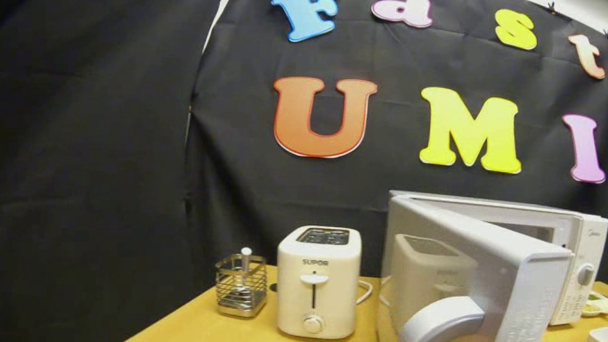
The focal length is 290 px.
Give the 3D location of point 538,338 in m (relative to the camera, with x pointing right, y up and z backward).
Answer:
(0.110, -0.087, -0.078)

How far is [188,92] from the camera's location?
0.823 meters

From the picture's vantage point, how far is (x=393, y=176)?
2.567ft

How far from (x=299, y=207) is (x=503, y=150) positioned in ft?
2.162

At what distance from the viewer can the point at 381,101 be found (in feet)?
2.719

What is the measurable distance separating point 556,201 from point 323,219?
75.0 cm

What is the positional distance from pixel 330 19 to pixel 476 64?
530mm

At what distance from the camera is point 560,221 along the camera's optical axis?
30.5 cm

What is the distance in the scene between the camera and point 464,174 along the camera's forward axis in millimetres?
749

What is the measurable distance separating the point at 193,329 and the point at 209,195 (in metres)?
0.531

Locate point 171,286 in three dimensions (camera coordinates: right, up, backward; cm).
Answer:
(-42.1, -36.5, -73.5)

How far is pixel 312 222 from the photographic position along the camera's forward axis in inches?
31.08

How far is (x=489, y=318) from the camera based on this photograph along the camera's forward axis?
0.093m

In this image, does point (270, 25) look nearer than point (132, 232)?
No

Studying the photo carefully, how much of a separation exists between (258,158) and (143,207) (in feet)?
1.202

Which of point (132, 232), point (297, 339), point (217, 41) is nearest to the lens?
point (297, 339)

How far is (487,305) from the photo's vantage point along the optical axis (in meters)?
0.099

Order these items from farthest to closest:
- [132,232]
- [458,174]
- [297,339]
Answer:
[458,174] → [132,232] → [297,339]

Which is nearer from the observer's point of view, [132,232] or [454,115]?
[132,232]

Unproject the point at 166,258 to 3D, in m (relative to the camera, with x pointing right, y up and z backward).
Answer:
(-0.419, -0.265, -0.736)

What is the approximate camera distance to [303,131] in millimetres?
835

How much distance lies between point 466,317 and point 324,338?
1.056ft

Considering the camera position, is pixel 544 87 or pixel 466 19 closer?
pixel 544 87
